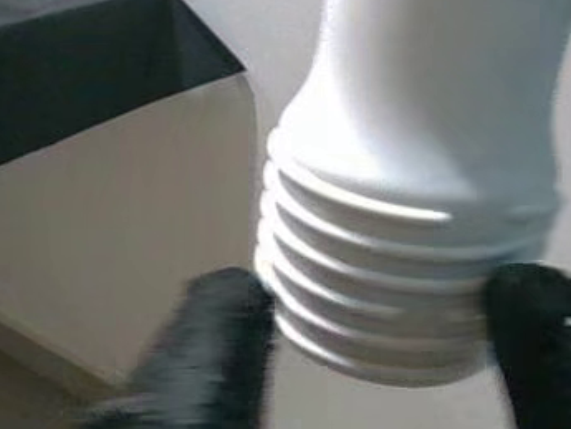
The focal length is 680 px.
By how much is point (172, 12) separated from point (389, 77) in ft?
2.054

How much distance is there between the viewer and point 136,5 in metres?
0.625

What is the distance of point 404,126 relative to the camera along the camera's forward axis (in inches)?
3.71

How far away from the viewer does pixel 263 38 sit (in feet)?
2.276

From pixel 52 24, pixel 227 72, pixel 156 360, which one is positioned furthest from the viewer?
pixel 227 72

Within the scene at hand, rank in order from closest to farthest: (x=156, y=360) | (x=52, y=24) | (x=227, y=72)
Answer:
(x=156, y=360), (x=52, y=24), (x=227, y=72)

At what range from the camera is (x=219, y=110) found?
749mm

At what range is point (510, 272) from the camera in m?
0.090

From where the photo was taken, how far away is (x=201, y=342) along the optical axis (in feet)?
0.243

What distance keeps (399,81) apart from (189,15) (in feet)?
2.077

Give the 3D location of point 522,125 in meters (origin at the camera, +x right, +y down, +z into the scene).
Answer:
(0.034, -0.013, 0.096)

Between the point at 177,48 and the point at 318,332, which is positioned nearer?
the point at 318,332

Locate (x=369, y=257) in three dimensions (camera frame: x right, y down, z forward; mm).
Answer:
(12, 6, 94)

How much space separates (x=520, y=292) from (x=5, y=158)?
497 millimetres

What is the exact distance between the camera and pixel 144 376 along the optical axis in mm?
70

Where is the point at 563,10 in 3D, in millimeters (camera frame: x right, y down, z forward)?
(39, -28, 93)

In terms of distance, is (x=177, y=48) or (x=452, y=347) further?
(x=177, y=48)

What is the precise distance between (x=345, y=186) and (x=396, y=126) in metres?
0.011

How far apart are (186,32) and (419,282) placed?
2.071 feet

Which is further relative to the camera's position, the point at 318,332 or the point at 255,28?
the point at 255,28

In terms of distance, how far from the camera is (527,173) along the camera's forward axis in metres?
0.097

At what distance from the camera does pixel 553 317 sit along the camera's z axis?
0.077 m

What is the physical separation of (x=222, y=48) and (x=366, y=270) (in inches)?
25.21
